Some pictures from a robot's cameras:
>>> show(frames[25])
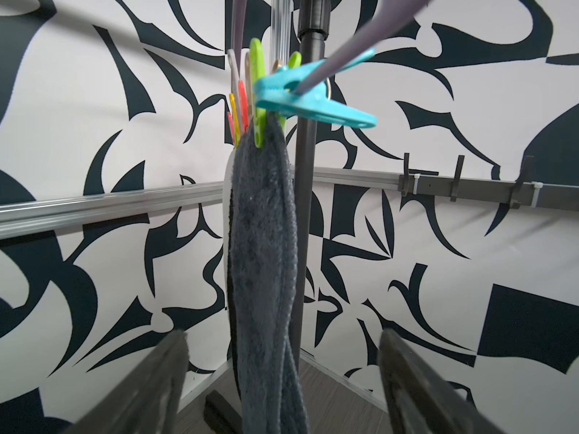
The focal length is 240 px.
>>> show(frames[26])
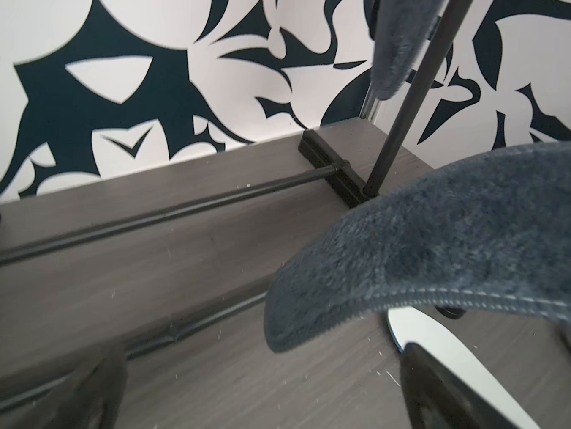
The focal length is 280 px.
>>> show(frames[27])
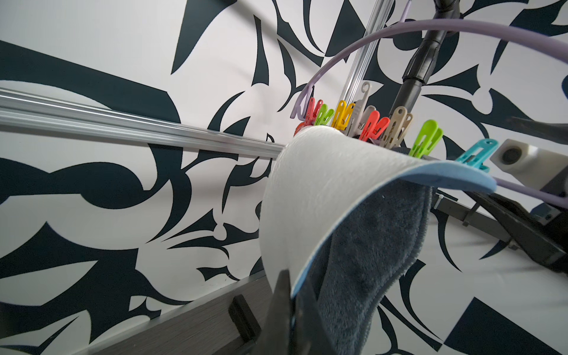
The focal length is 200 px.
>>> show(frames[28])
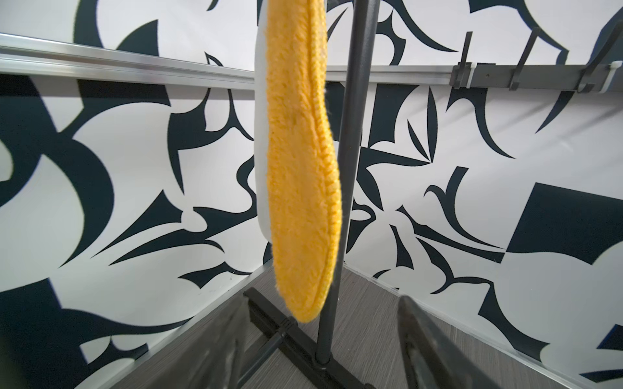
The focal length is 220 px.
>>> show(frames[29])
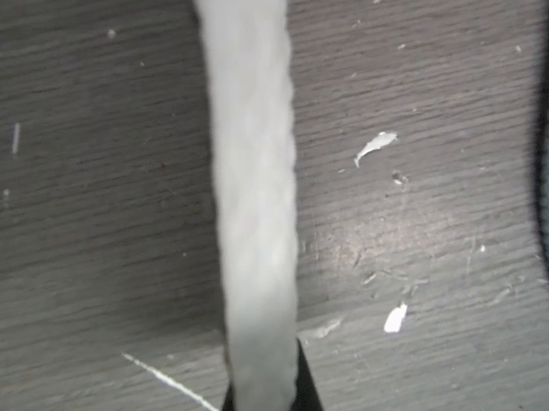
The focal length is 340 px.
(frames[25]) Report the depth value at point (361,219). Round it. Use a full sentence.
Point (361,219) is at a depth of 56 cm.
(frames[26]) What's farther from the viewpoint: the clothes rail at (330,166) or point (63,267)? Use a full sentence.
As for the clothes rail at (330,166) and point (63,267), the farther away is the clothes rail at (330,166).
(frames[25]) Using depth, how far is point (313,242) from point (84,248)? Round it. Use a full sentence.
In the real scene, point (313,242) and point (84,248) are separated by 47 cm, point to point.
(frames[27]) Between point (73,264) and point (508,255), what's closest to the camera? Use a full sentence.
Of point (73,264) and point (508,255), the lower depth value goes to point (73,264).
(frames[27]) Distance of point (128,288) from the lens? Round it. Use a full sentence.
Looking through the camera, point (128,288) is about 39 cm away.
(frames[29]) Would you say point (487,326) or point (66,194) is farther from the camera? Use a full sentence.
Of point (487,326) and point (66,194), the more remote from the camera is point (487,326).
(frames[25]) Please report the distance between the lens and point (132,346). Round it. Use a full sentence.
Looking through the camera, point (132,346) is about 42 cm away.
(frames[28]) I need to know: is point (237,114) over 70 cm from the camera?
no
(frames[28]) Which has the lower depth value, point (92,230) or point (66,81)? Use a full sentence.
Comparing point (92,230) and point (66,81), the smaller distance from the camera belongs to point (66,81).
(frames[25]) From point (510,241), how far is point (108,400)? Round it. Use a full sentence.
The vector from point (510,241) to point (108,400) has a length of 55 cm.
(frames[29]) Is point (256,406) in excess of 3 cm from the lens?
yes
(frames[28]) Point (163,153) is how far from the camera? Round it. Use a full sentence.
Point (163,153) is at a depth of 33 cm.
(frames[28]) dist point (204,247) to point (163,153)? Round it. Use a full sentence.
The distance of point (204,247) from point (163,153) is about 19 cm.
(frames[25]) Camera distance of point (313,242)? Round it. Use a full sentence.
Point (313,242) has a depth from the camera of 63 cm.
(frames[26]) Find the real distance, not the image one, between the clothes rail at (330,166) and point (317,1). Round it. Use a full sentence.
Going straight from the clothes rail at (330,166) to point (317,1) covers 28 cm.
